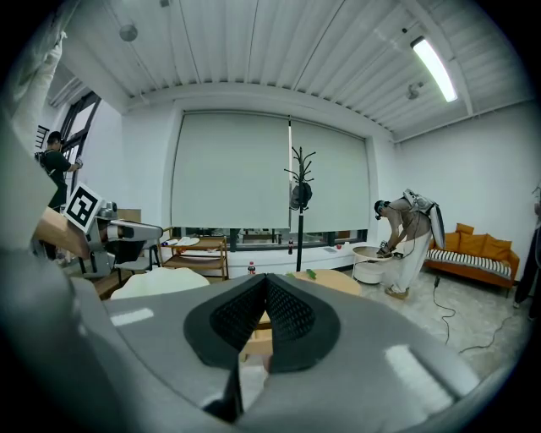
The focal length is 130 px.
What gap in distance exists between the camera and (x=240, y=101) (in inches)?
61.37

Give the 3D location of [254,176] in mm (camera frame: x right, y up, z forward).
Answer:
(-187, 475, 1770)

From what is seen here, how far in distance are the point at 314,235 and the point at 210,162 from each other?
2.021 m

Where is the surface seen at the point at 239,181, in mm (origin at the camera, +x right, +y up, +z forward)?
(-383, 397, 1736)

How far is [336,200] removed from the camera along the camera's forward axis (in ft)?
6.571

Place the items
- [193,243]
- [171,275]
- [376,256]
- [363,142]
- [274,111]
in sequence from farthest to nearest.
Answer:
[363,142] → [274,111] → [376,256] → [193,243] → [171,275]

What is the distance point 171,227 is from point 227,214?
735 millimetres

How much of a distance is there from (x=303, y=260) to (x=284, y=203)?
871 millimetres

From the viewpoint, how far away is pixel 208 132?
1.638 m

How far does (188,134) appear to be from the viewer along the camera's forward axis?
1586mm

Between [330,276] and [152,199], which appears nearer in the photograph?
[330,276]

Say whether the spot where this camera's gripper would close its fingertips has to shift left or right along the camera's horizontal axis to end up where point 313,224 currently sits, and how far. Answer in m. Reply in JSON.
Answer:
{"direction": "right", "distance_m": 0.726}

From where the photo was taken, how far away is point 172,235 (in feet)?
5.290

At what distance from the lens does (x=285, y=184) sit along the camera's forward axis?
1.852 m

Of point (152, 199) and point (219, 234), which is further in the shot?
point (219, 234)

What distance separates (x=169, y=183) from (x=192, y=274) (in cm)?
127.2

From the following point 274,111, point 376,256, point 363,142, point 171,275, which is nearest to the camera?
point 171,275

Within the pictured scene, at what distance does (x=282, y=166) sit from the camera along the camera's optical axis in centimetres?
184.0

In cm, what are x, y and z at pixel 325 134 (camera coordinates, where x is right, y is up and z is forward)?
(101.8, 132.2, 196.1)

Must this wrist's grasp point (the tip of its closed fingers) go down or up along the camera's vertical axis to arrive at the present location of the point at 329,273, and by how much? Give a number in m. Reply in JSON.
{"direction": "down", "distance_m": 0.531}

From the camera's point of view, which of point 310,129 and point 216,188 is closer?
point 216,188

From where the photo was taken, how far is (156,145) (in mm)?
1318

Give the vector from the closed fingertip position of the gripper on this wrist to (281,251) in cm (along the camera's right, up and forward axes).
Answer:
(23.1, -58.4, 179.2)

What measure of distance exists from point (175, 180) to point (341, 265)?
2.865 metres

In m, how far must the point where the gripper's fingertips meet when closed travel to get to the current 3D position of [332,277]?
1.154

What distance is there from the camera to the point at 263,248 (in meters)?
1.923

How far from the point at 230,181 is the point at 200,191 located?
1.428 ft
